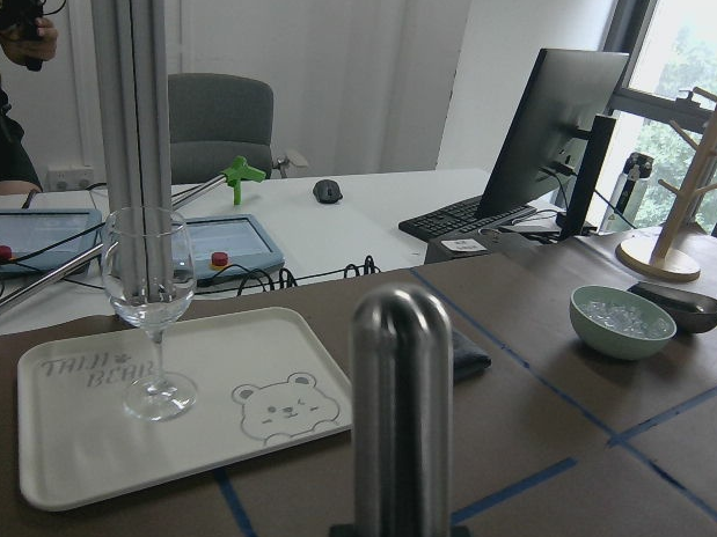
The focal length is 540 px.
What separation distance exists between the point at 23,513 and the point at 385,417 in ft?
1.428

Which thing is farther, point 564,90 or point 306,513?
point 564,90

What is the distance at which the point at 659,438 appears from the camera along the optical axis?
0.591m

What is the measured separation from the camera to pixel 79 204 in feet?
3.712

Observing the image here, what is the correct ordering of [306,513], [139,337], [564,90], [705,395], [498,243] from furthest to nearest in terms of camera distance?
[498,243] → [564,90] → [705,395] → [139,337] → [306,513]

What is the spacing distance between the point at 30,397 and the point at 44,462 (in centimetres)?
9.0

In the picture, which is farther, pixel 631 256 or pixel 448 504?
pixel 631 256

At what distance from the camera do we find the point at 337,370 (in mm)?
612

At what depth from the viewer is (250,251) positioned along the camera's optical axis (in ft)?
3.398

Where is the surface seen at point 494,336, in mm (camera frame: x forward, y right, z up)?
(731, 184, -92)

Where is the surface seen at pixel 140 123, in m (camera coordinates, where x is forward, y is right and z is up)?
(0.545, -0.219, 0.147)

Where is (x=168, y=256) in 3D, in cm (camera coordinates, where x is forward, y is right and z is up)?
(46.6, -16.4, 1.0)

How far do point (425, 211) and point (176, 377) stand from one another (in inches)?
37.80

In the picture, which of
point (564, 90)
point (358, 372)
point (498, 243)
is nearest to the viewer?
point (358, 372)

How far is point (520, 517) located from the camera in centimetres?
47.5

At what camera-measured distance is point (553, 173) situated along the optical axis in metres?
1.183

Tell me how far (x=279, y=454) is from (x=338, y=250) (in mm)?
680

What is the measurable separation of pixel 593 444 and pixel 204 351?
0.439 meters

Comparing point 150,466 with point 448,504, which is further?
point 150,466

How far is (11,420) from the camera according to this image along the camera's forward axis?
49.6 centimetres

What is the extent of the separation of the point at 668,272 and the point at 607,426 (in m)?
0.515

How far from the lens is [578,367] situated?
0.692 metres

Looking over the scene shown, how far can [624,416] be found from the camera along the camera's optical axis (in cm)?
61.7
